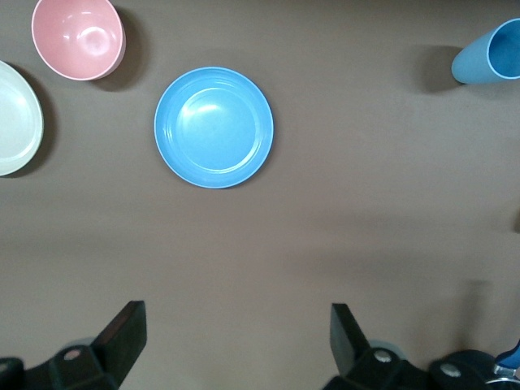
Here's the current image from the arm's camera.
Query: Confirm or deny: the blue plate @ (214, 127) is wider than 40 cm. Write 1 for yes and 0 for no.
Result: 0
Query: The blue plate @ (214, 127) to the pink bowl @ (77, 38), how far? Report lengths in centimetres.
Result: 26.1 cm
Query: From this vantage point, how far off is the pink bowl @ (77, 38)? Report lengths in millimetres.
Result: 505 mm
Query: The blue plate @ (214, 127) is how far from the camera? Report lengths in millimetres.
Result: 538 mm
